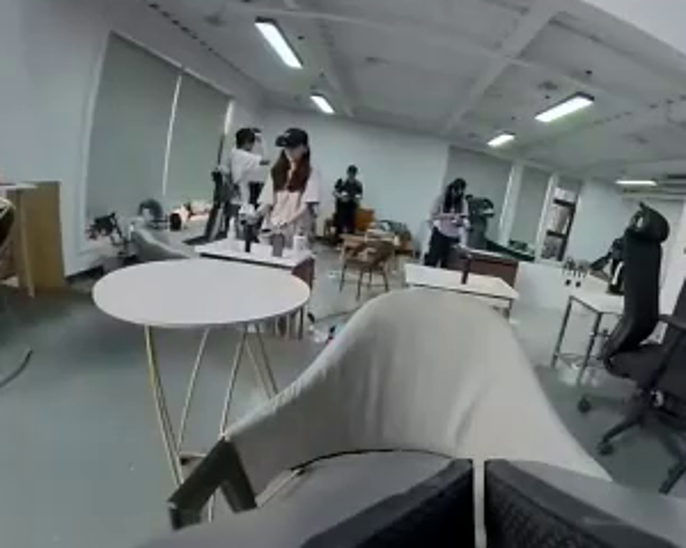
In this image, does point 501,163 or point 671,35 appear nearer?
point 671,35

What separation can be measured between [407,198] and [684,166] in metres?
4.31

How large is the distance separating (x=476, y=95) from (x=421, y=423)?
444.2 centimetres

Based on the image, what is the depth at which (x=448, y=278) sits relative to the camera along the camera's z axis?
208.3 cm

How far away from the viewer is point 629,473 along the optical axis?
962mm

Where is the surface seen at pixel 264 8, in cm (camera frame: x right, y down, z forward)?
(-90.1, -247.9, 304.3)

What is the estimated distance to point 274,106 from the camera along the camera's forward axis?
557.4cm

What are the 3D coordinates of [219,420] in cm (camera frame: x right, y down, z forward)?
(-52.3, 57.3, 139.9)

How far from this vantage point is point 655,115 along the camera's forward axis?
2555mm

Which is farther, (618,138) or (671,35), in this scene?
(618,138)

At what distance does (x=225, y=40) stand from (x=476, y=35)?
10.659 feet

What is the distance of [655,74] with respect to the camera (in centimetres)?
203.9

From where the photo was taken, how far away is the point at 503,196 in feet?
15.28

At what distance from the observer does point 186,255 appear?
3798 millimetres

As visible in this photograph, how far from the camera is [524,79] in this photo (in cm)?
325.7

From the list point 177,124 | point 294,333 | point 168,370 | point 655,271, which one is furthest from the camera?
point 177,124

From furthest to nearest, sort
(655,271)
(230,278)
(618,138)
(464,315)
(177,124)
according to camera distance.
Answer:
1. (177,124)
2. (618,138)
3. (655,271)
4. (230,278)
5. (464,315)

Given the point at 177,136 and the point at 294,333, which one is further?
the point at 177,136

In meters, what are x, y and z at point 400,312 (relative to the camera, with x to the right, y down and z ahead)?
(0.087, 0.061, 0.539)

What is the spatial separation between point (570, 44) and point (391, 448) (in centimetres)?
339.1

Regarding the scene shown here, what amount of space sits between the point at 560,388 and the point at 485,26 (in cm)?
304.3

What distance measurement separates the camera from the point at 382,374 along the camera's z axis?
53.2 centimetres

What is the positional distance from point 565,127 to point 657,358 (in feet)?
13.76
